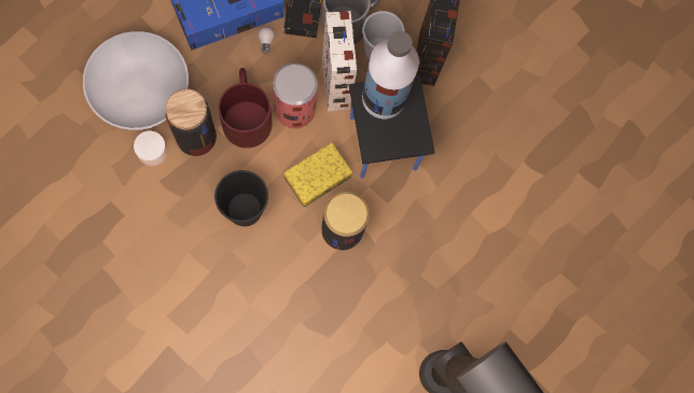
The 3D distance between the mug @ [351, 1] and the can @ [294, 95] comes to 24 cm.
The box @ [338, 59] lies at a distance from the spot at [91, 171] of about 44 cm.
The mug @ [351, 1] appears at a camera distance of 146 cm.
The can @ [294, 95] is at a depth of 132 cm.
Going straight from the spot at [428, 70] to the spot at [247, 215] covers 36 cm.
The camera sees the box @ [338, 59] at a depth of 127 cm.
